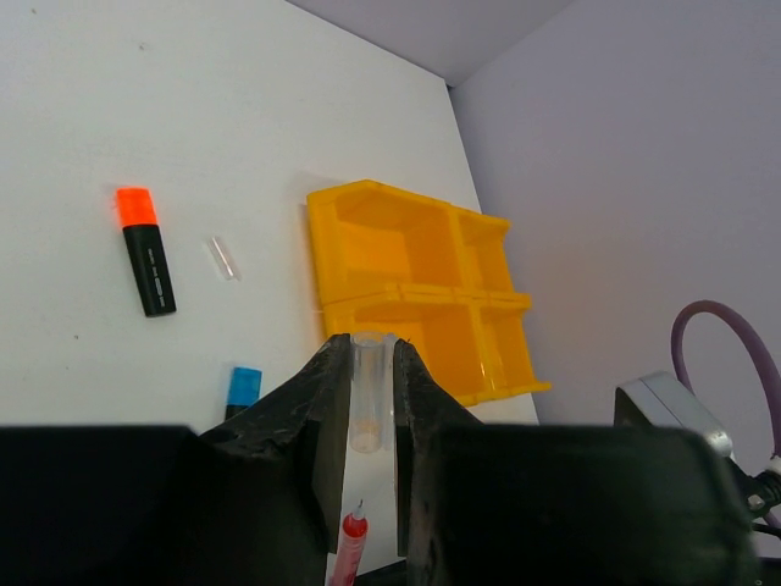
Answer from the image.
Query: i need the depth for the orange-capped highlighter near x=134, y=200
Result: Roughly 379 mm.
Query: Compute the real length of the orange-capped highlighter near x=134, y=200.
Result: I'd guess 106 mm.
